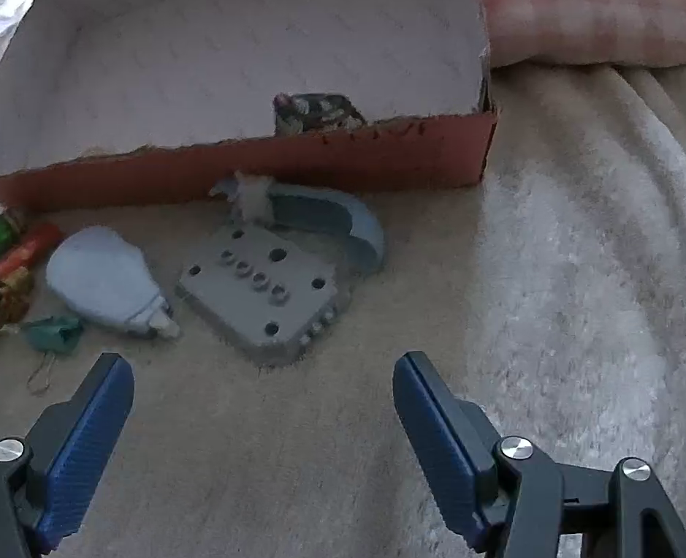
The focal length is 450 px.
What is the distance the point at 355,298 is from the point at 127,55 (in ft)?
0.742

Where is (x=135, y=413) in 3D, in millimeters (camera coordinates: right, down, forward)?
(-70, 49, 140)

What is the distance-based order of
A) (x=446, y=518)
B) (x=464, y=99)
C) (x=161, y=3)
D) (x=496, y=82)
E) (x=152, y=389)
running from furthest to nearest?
(x=161, y=3)
(x=496, y=82)
(x=464, y=99)
(x=152, y=389)
(x=446, y=518)

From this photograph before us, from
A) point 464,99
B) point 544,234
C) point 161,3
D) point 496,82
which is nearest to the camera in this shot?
point 544,234

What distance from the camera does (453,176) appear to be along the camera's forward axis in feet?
0.588

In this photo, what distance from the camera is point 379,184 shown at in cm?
18.5

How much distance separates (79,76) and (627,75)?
0.360 meters

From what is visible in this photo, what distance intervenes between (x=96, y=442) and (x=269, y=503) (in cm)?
5.8

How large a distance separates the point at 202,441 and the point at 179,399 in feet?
0.061

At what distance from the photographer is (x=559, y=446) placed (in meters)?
0.118

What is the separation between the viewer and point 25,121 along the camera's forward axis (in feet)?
0.756

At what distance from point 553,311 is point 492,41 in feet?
0.520

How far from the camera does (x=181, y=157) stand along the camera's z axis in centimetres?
16.5

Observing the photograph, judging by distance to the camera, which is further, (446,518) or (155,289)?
(155,289)

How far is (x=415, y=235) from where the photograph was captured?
0.175m

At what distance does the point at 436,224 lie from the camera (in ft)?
0.581

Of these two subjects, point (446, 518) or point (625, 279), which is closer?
point (446, 518)

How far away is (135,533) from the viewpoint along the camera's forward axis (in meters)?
0.113

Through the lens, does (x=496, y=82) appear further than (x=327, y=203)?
Yes

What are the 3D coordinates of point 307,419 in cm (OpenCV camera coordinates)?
(-1.0, 4.4, 13.5)

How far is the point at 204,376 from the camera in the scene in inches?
5.80

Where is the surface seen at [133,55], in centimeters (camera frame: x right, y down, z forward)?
(-13.4, -14.7, 24.5)

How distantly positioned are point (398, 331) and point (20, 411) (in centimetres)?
15.1
